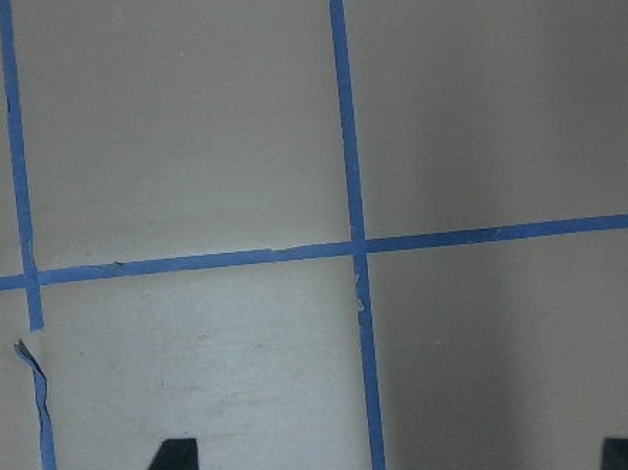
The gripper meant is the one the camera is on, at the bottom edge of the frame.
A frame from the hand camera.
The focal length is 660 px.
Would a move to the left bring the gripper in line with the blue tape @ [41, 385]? yes
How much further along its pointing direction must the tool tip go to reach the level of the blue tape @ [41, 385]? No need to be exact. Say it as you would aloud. thirty-one centimetres
